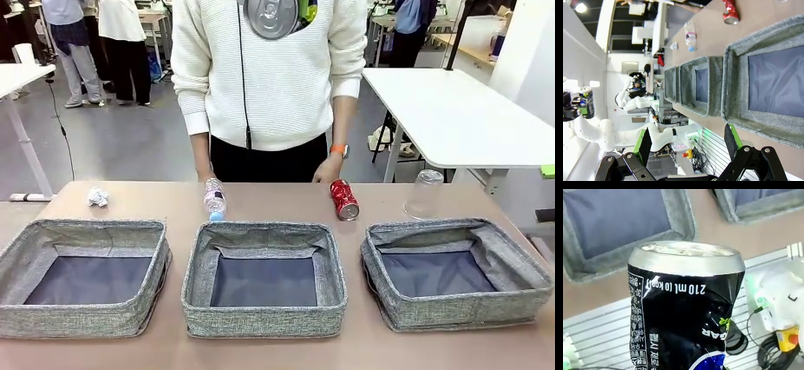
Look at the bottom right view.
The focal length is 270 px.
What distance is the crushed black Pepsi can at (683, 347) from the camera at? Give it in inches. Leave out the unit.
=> 4.3
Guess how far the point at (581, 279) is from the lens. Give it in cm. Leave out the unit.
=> 53.3
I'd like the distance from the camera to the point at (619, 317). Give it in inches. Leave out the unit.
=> 31.4
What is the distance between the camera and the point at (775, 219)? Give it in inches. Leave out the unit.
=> 26.0
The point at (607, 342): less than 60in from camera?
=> yes
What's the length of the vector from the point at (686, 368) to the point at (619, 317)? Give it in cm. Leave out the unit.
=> 72.0
